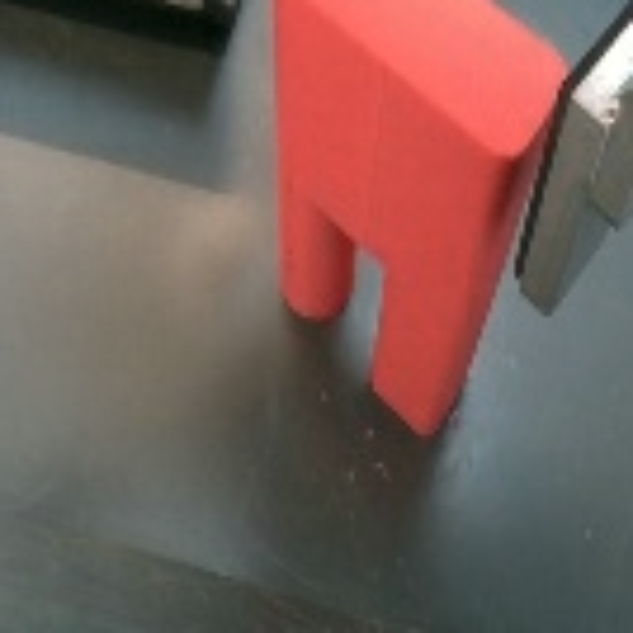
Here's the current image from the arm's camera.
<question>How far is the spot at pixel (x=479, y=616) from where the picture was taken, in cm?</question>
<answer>19.9 cm</answer>
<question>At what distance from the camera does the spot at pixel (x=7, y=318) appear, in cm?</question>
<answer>22.6 cm</answer>
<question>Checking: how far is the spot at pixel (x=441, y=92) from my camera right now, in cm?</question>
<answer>13.1 cm</answer>
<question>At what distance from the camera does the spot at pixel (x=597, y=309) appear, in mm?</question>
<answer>232 mm</answer>
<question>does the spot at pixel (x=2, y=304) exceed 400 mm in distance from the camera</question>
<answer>no</answer>
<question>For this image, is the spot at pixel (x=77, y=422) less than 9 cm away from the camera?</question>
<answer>no</answer>
